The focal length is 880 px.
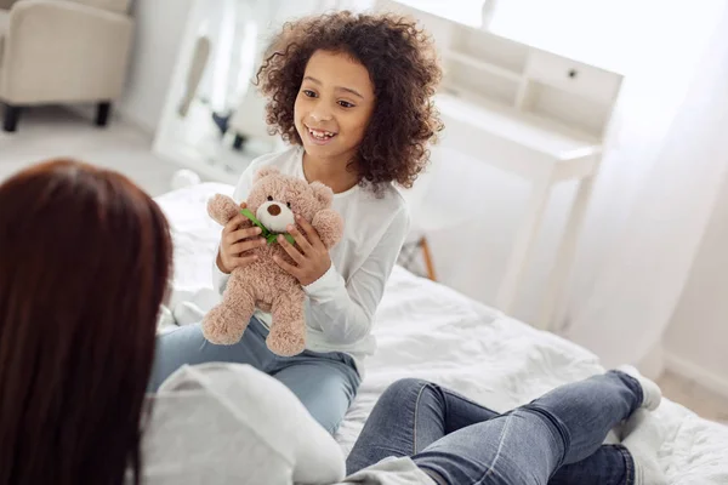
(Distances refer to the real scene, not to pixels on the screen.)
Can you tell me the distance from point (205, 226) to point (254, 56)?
1429mm

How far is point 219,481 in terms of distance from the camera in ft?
2.54

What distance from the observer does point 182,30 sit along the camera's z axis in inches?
132

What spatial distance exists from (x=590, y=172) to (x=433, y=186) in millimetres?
621

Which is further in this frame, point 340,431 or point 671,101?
point 671,101

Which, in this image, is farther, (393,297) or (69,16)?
(69,16)

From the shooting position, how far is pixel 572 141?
2.38 metres

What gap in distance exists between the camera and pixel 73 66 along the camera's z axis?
3146 mm

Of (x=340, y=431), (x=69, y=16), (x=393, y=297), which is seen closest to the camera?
(x=340, y=431)

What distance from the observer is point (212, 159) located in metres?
3.16

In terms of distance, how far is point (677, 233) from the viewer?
2.41 meters

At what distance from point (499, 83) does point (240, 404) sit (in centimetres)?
204

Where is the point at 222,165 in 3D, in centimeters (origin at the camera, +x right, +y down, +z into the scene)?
(-50, -27, 314)

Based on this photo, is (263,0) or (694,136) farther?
(263,0)

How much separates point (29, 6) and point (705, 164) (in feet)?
7.08

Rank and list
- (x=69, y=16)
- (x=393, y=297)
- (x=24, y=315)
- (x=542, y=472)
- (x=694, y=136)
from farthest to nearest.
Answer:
(x=69, y=16) → (x=694, y=136) → (x=393, y=297) → (x=542, y=472) → (x=24, y=315)

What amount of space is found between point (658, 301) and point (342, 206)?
1.42m

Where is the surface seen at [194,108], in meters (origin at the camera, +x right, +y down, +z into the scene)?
(-0.61, -0.49, 3.19)

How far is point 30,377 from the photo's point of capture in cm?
68

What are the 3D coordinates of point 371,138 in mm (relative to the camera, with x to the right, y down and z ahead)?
(12, -161, 1366)

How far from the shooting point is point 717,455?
143cm

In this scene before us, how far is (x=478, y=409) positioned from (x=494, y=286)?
1481 millimetres

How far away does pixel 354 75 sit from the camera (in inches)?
52.4
